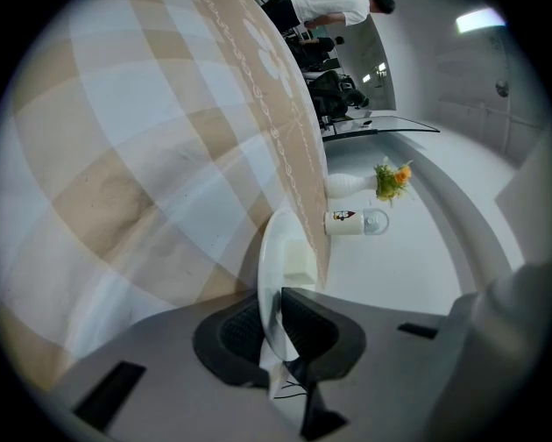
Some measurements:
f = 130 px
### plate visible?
yes

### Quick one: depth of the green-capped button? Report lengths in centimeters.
The camera can't see the green-capped button from here.

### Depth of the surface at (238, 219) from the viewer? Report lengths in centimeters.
I'd say 8.8 centimeters.

